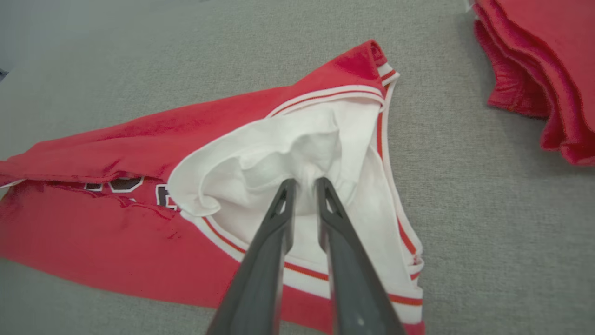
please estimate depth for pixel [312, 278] 12.7cm
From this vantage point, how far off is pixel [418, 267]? 13.0cm
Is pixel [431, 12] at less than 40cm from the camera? Yes
